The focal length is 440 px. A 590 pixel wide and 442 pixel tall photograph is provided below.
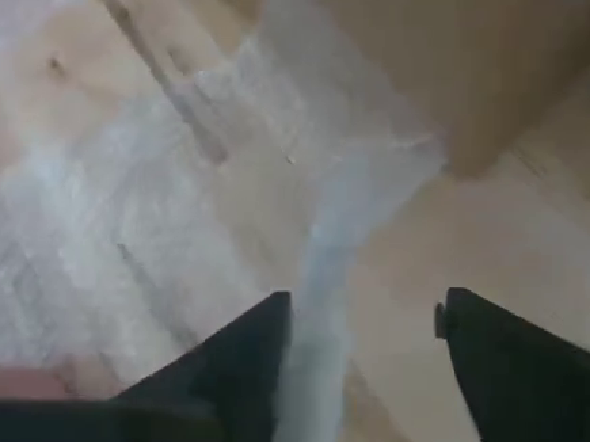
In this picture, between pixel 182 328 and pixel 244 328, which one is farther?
pixel 182 328

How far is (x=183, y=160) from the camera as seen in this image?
26.2 centimetres

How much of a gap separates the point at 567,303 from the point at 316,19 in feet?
0.693

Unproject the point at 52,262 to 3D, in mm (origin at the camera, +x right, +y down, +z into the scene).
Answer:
(-138, 24, 259)

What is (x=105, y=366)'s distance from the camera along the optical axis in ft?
0.757

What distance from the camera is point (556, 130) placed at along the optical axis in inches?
8.55

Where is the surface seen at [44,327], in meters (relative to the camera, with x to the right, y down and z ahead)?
(-0.136, 0.058, 0.246)

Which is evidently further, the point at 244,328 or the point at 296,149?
the point at 296,149

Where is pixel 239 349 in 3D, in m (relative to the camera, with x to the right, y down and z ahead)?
(-0.009, 0.021, 0.072)

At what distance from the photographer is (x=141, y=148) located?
272 mm

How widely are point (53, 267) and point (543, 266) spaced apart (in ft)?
0.853

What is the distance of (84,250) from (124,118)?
85mm

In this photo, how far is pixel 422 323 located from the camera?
202mm

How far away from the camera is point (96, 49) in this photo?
12.15 inches

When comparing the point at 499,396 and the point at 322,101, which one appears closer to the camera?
the point at 499,396

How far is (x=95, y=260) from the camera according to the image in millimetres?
253

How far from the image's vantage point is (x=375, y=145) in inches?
9.15

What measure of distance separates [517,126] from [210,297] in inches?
6.96

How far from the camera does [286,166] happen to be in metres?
0.246

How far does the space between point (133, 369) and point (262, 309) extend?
0.544ft

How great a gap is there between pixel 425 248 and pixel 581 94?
0.118m

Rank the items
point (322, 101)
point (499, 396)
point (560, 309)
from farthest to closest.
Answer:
1. point (322, 101)
2. point (560, 309)
3. point (499, 396)

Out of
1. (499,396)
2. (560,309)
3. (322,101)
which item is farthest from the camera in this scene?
(322,101)
